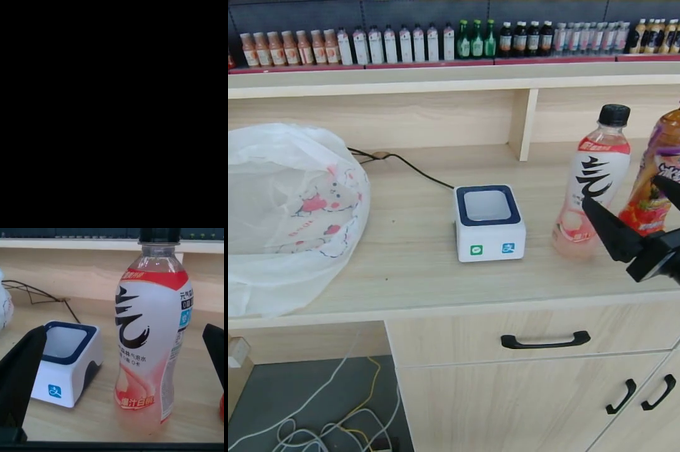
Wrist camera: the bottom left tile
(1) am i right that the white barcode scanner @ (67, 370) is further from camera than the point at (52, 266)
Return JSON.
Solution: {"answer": false}
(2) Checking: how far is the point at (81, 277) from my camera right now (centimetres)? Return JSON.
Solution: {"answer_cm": 62.3}
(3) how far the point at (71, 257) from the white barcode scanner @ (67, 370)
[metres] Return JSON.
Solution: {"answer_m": 0.464}
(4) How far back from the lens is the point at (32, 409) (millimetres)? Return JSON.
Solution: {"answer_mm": 259}
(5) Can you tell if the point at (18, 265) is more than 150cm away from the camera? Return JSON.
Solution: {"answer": false}
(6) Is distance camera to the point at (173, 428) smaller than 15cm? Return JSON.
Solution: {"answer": false}
